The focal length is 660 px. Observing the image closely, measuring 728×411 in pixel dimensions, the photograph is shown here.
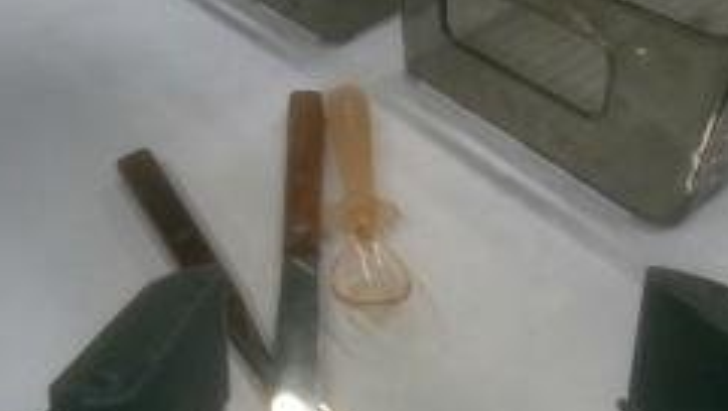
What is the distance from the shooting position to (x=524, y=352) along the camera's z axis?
20.5cm

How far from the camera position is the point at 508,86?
0.263 m

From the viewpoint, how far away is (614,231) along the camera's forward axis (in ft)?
0.782

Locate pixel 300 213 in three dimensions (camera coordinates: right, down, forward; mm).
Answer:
(-23, 3, 245)

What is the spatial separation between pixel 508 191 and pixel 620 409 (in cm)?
9.8

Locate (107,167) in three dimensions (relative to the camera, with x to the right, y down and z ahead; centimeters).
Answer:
(-11.3, -1.6, 29.2)

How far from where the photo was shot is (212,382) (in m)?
0.090

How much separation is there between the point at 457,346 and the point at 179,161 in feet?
0.499

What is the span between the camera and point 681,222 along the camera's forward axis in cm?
23.6

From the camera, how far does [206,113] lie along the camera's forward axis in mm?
315

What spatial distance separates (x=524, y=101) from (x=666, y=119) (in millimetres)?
63

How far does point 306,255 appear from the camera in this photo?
234 mm

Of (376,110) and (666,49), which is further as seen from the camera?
(376,110)

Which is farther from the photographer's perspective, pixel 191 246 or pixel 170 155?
pixel 170 155

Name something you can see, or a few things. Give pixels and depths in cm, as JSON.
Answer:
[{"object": "knife", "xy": [297, 339], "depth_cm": 20.9}]

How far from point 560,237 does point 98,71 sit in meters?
0.252

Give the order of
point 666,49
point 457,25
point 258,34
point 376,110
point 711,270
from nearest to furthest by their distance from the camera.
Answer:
point 666,49
point 711,270
point 457,25
point 376,110
point 258,34

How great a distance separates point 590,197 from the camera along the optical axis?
0.251 metres
